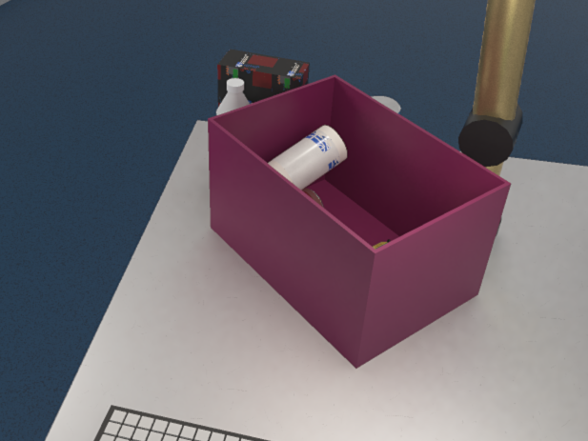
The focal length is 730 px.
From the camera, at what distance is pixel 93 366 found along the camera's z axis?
40.15 inches

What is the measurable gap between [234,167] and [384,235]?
0.311 m

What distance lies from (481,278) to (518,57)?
33.8cm

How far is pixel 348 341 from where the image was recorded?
1033 mm

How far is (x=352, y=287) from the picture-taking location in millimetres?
974

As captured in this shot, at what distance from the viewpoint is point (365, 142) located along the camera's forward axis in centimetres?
125.2

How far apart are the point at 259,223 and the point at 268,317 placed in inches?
5.67

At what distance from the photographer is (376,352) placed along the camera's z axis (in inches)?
41.63

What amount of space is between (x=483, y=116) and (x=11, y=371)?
1.422 meters

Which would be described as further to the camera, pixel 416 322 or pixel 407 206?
pixel 407 206

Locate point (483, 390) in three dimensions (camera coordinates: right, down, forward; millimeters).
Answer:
(263, 236, 1028)

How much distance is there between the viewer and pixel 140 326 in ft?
3.552

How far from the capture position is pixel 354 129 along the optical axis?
1261 mm

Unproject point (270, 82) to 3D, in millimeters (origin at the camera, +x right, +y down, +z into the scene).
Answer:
(-42, -246, 1299)

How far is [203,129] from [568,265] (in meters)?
0.750

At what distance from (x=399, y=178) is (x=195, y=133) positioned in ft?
1.585

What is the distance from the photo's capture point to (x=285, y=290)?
44.47 inches

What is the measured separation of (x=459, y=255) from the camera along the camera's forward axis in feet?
3.466

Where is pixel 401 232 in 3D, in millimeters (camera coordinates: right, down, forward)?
(185, 21, 1263)
